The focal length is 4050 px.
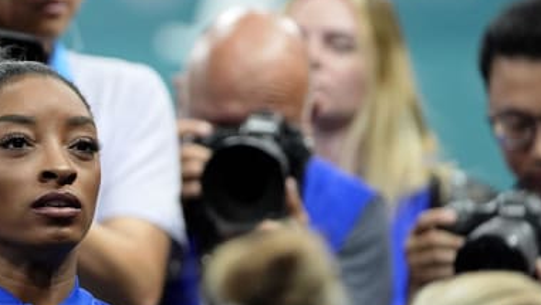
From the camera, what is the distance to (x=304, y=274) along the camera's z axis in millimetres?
4059

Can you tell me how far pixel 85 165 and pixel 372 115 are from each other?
326cm

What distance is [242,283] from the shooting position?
4.03 meters

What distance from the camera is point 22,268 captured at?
571 centimetres

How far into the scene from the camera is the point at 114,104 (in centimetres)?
712

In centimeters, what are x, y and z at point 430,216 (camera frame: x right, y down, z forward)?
(28, 11, 703)

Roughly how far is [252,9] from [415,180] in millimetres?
753

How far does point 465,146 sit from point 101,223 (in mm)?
4471

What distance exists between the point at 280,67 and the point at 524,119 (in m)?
0.54

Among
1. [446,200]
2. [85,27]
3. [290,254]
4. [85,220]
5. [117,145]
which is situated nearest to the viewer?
[290,254]

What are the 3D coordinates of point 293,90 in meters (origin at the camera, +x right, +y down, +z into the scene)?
(0.04, -0.12, 7.86)

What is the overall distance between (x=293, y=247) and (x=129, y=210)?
2.87 meters

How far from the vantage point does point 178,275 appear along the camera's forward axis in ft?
23.9

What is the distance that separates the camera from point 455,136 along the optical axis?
37.1 feet

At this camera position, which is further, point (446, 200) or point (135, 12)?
point (135, 12)

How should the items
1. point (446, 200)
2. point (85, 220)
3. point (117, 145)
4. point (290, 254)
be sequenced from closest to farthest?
point (290, 254) → point (85, 220) → point (117, 145) → point (446, 200)

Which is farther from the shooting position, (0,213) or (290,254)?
(0,213)

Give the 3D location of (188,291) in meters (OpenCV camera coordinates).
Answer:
(-0.15, 0.25, 7.27)

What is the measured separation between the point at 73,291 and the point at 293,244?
1.76 metres

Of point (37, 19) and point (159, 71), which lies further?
point (159, 71)

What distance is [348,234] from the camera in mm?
7678

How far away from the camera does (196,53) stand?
797cm

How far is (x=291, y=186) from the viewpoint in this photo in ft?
23.5
